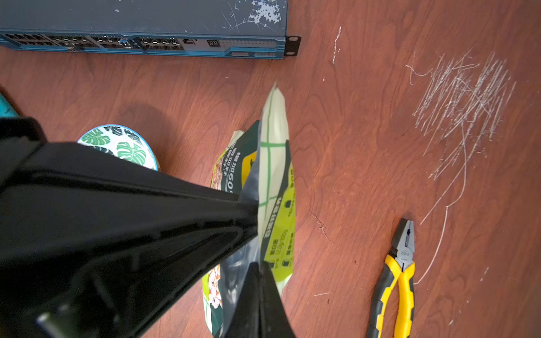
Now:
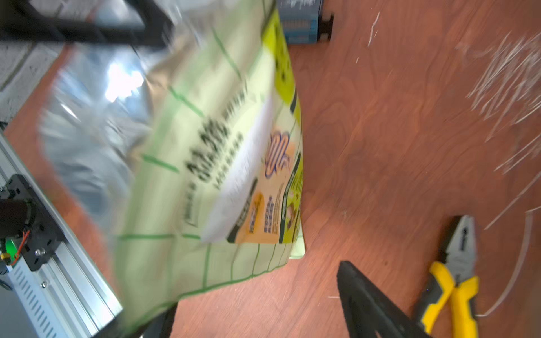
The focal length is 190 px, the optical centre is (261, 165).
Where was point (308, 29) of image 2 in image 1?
[276, 47]
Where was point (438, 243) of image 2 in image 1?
[390, 241]
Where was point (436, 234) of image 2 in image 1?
[389, 233]
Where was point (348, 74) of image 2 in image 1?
[316, 95]
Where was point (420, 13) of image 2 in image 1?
[377, 27]
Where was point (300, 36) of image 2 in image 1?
[267, 53]
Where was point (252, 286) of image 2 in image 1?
hidden
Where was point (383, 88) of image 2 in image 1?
[348, 109]
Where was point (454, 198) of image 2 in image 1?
[401, 204]
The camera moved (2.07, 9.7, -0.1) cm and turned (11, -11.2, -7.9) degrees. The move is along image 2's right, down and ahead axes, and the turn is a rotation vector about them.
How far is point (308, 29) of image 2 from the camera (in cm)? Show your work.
In image 1: (276, 47)
Lens distortion: small, but non-square pixels can throw off triangulation
Depth ≈ 27.9 cm
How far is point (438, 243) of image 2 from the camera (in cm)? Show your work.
In image 1: (390, 241)
Lens distortion: small
Corrected for the turn = (390, 241) rotated by (-11, 11.2, 7.9) degrees = (457, 334)
Shift in y = 334 − 243 = 91 px
Pixels from centre = 334 − 165 = 169 px
Depth = (focal length × move down − pixels from centre × move ahead) / shift = (190 × 9.7 − 169 × (-0.1)) / 91 = (1843 − (-16.9)) / 91 = 1859.9 / 91 = 20.4 cm
